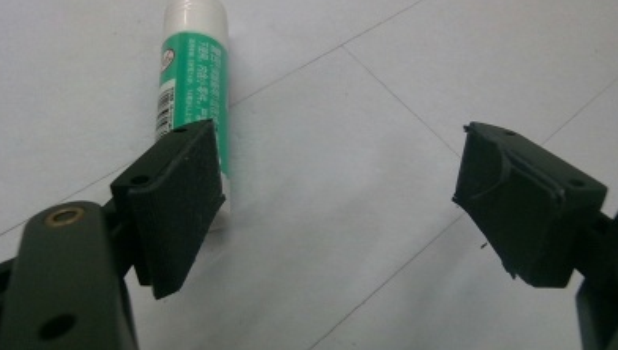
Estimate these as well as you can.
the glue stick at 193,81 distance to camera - 4.7 inches.
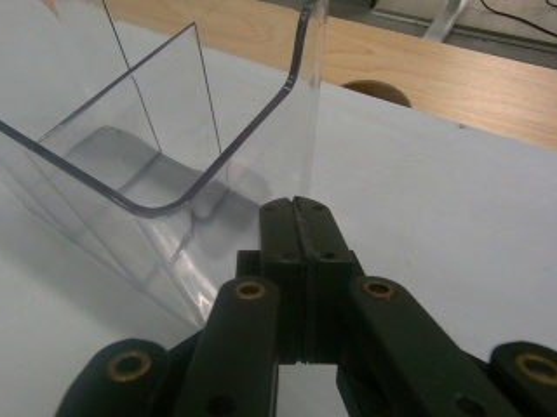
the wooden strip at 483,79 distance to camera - 9.7 inches.
